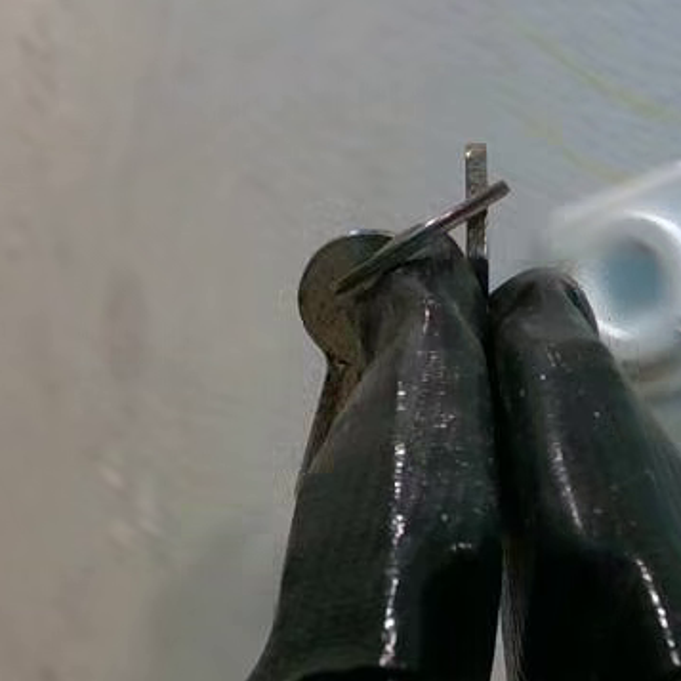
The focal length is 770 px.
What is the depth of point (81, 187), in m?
0.40
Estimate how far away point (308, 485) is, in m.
0.06
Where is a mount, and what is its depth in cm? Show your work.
Pixel: (655, 277)
Edge pixels: (625, 181), (679, 392)
Size in pixels = √((679 − 625)² + (392 − 181)²) = 218 px
Actual size ≈ 4.2 cm
Depth = focal length × actual size ÷ size in pixels = 770 × 4.2 ÷ 218 = 14.8 cm
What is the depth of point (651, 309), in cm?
14.5
